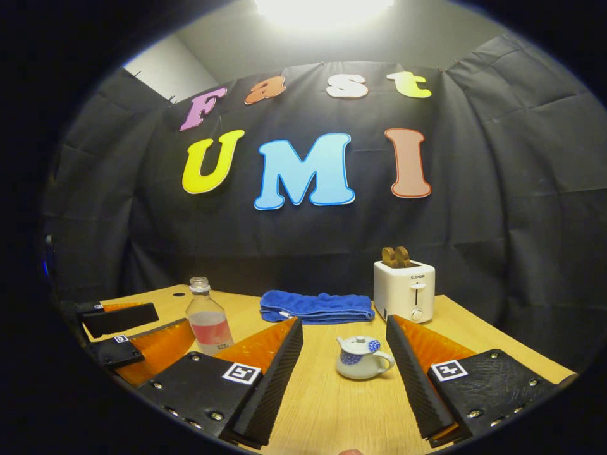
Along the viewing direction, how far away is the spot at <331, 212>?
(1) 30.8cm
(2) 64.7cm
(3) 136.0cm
(2)

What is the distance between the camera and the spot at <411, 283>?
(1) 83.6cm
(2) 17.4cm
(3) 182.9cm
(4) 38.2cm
(4)

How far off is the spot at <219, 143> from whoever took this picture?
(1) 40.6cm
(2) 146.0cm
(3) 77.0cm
(3)

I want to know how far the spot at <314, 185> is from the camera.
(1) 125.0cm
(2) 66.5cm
(2)

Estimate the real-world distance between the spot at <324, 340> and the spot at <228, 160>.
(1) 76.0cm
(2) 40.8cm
(1)

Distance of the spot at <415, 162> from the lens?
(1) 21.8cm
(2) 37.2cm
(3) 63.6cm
(3)

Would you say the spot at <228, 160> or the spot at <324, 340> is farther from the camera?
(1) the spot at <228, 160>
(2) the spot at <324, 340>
(1)

